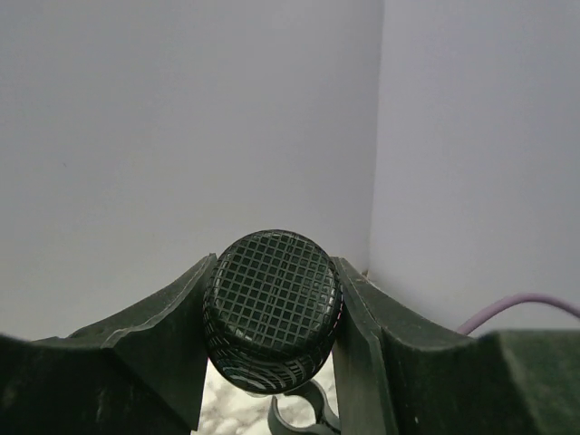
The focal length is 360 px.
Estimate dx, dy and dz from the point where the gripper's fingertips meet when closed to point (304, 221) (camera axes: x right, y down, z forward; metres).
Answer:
(0.033, -0.020, 0.679)

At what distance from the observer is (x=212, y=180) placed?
0.663 meters

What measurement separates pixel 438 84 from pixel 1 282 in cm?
81.8

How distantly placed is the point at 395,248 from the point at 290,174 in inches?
14.25

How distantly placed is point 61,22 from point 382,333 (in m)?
0.569

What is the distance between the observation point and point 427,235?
0.808 meters

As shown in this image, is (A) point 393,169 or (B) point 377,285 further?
(B) point 377,285

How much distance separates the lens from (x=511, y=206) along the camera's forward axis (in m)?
0.617

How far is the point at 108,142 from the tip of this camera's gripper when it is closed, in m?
0.502

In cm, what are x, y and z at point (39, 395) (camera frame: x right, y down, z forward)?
(-3.2, 2.2, 4.4)

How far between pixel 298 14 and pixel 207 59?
0.597ft

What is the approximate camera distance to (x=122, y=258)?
63.9 cm

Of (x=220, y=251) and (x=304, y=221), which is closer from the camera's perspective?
(x=220, y=251)

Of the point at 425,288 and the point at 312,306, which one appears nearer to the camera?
the point at 312,306

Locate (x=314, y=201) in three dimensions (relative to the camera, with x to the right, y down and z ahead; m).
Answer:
(0.050, -0.047, 0.818)

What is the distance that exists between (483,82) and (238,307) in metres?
0.643

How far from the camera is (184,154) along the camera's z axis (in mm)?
613

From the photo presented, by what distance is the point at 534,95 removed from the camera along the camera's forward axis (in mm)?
529

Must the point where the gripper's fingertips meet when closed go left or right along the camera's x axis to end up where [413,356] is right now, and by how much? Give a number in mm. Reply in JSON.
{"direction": "right", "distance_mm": 22}

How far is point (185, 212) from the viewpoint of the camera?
66.3cm

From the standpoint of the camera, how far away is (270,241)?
0.117 m

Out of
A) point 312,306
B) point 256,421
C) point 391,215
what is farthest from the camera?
point 391,215

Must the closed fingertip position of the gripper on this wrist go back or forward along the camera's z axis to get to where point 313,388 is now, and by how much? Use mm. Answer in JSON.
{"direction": "forward", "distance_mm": 229}

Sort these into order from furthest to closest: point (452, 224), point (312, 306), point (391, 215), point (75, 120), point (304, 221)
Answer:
point (391, 215) → point (304, 221) → point (452, 224) → point (75, 120) → point (312, 306)

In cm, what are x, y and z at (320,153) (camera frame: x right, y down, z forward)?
(6.0, -14.7, 76.6)

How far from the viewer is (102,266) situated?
0.625 metres

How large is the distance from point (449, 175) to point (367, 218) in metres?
0.280
